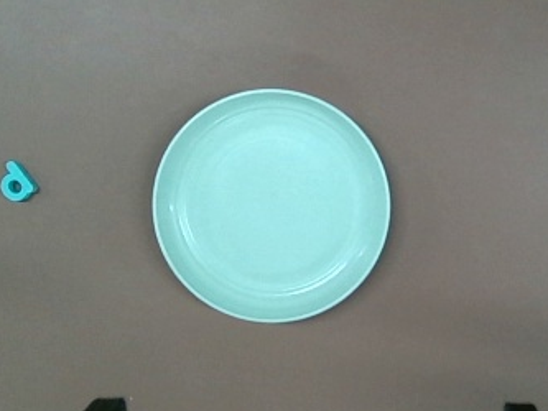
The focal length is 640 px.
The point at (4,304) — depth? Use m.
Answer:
0.600 m
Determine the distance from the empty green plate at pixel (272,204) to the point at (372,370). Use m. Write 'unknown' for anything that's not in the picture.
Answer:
0.176 m
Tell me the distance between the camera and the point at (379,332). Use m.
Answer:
0.570 m
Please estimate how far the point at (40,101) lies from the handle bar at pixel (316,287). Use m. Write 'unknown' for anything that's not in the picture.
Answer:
unknown
